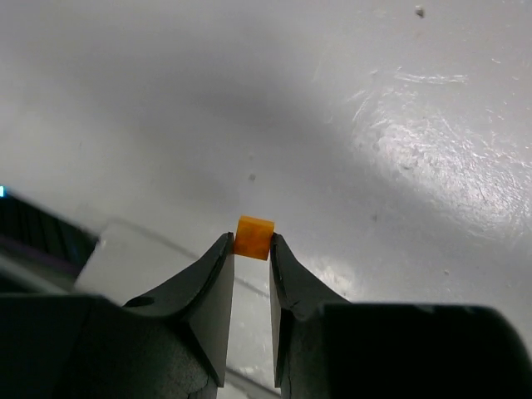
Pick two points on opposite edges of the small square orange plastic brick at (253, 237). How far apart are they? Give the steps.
Actual size ≈ 1.7 cm
Endpoints: (249, 257), (257, 219)
Apparent size = √((257 - 249)² + (257 - 219)²) = 39 px
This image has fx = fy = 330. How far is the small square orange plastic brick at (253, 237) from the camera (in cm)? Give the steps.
Distance = focal length · actual size / apparent size = 330 · 1.7 / 39 = 14.4 cm
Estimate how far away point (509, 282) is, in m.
0.225
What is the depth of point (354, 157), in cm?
21.9
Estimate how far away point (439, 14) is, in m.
0.203
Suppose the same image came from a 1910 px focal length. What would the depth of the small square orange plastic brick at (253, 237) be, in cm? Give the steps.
Distance = focal length · actual size / apparent size = 1910 · 1.7 / 39 = 83.3 cm
